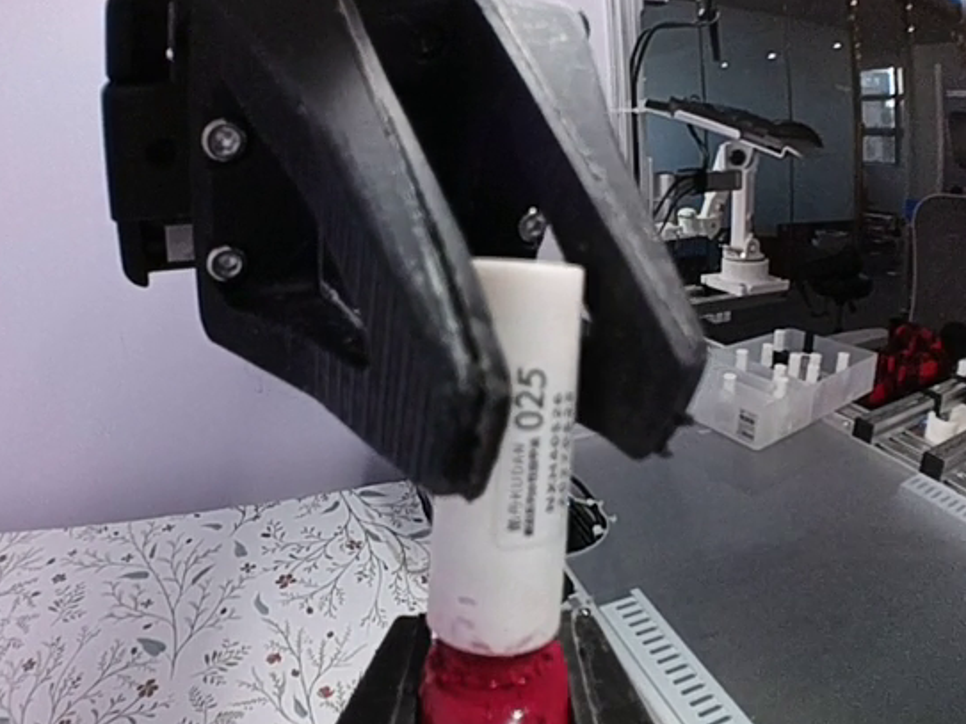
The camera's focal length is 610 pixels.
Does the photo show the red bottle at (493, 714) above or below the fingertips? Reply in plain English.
In the photo, the red bottle at (493, 714) is below the fingertips.
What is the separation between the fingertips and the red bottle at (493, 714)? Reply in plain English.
The gap from the gripper tips to the red bottle at (493, 714) is around 34 millimeters.
